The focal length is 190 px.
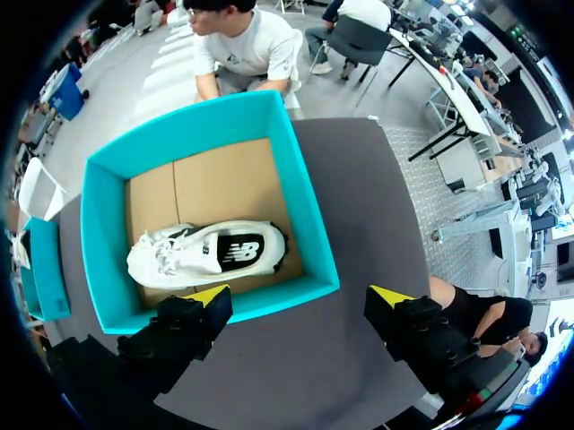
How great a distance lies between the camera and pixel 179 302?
72 millimetres

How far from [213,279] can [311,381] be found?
0.321 meters

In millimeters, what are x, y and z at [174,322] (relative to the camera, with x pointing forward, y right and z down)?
(59, -54, 44)

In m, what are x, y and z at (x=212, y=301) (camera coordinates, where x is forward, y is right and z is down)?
(0.088, -0.047, 0.044)

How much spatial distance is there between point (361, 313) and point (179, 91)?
196.0 centimetres

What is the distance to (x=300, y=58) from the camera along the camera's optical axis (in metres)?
1.446

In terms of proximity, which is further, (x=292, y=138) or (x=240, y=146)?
(x=240, y=146)

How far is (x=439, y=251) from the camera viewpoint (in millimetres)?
1385

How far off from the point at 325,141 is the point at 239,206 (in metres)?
0.241

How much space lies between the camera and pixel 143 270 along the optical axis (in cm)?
21.4

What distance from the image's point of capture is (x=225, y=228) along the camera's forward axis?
0.811 feet

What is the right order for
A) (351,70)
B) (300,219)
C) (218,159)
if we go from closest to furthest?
(300,219)
(218,159)
(351,70)

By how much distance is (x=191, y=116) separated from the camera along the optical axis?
22.5 centimetres

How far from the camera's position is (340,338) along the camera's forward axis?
0.333m

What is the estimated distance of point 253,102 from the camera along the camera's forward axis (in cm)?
25.1

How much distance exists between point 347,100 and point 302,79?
464 millimetres

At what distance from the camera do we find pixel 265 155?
359 mm

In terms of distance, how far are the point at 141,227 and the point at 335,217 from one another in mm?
407

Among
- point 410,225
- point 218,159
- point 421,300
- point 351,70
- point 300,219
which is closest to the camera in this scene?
point 421,300

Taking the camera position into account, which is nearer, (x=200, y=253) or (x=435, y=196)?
(x=200, y=253)

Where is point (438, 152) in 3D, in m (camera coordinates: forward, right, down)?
(1.476, 1.431, -0.700)

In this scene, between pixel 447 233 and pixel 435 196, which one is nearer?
pixel 447 233
